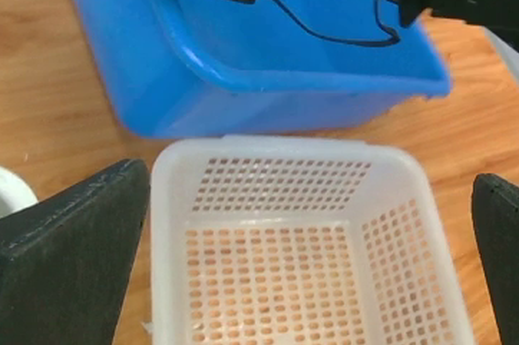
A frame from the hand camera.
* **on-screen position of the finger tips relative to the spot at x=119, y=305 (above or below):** Above.
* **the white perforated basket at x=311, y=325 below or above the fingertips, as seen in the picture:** Below.
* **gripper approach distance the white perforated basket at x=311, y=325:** 10.5 centimeters.
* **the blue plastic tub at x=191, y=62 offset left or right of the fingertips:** Left 7.8 centimeters.
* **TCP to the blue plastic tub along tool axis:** 16.7 centimeters.
